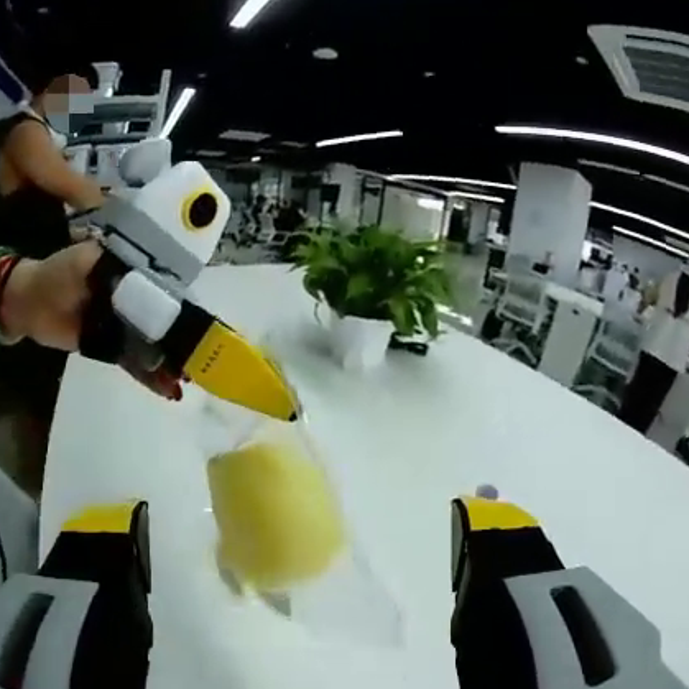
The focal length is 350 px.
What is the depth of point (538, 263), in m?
4.078
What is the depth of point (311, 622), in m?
0.267
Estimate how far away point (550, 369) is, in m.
2.464
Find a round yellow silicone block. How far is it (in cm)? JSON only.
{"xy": [277, 513], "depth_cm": 14.7}
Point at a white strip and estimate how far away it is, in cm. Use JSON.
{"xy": [189, 91], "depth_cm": 321.0}
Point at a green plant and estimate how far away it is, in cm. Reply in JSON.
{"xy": [375, 275], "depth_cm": 66.9}
